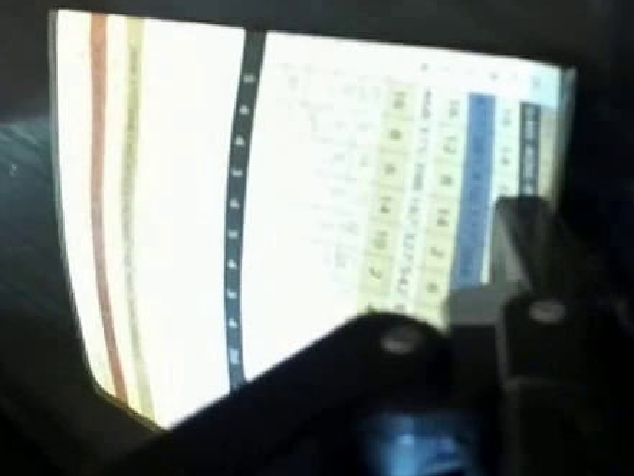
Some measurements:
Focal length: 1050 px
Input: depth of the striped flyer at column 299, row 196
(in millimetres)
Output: Approximately 212 mm
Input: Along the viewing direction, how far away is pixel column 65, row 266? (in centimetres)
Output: Approximately 28.3 cm
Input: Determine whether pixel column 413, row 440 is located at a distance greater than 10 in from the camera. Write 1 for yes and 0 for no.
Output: 0
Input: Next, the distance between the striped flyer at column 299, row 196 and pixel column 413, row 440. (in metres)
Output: Approximately 0.097 m
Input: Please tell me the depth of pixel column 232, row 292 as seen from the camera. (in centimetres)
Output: Approximately 23.3 cm
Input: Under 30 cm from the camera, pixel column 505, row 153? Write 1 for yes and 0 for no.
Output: 1
